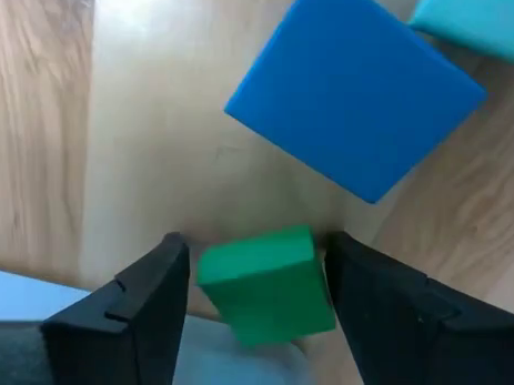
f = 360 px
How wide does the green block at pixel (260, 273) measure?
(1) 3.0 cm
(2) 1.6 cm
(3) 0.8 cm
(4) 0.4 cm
1

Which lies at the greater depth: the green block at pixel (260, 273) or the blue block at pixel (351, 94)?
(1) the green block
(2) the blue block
1

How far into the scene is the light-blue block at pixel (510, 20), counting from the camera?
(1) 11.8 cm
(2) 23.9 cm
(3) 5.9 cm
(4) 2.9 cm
3

